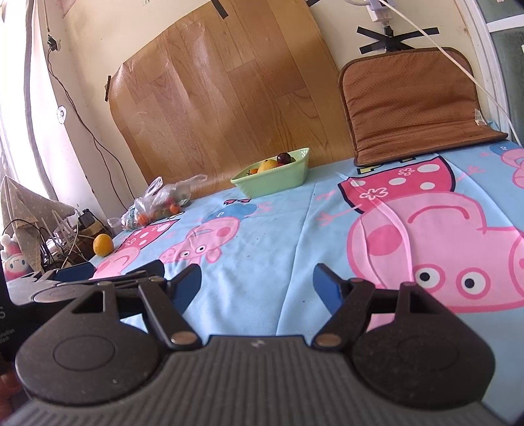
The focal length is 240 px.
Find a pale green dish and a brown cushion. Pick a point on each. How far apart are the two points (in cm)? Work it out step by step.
Pale green dish: at (291, 175), depth ≈ 46.3 cm
Brown cushion: at (408, 102), depth ≈ 43.9 cm
Offset in the image plane ≈ 33.2 cm
Depth offset = 46.3 - 43.9 = 2.4 cm
Distance = √(offset in the image plane² + depth offset²) = √(33.2² + 2.4²) = 33.3 cm
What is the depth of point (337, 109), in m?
0.53
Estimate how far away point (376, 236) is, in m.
0.23
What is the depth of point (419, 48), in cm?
37.6
